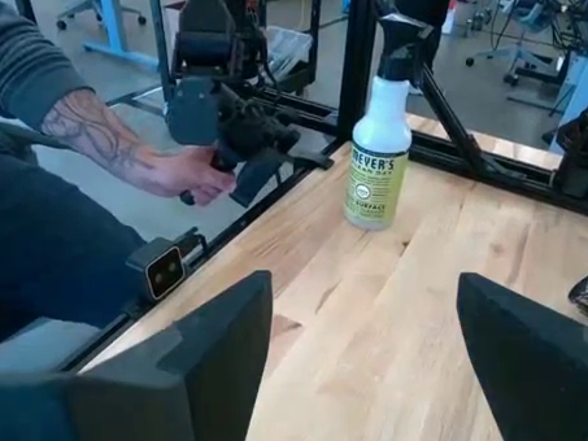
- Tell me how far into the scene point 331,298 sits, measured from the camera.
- 43.8 cm
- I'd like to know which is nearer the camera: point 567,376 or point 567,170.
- Point 567,376
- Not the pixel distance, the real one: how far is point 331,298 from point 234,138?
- 19.4 cm
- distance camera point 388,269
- 47.6 cm
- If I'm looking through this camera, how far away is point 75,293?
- 72.2 cm
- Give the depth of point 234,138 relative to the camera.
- 43.7 cm
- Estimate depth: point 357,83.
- 66.1 cm
